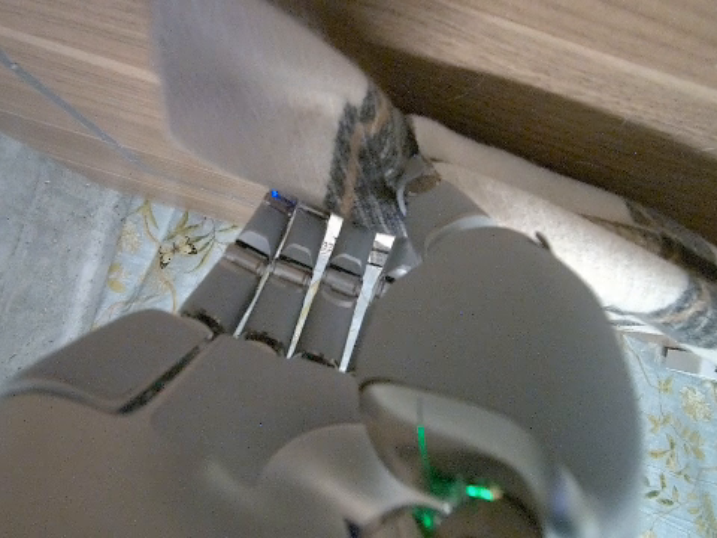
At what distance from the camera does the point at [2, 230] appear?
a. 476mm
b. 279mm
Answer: a. 476mm
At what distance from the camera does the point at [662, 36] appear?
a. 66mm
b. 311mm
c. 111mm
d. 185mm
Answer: c. 111mm
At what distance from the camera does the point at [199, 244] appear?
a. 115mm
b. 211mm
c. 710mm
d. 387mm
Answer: c. 710mm
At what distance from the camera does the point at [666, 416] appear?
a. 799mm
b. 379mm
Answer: a. 799mm
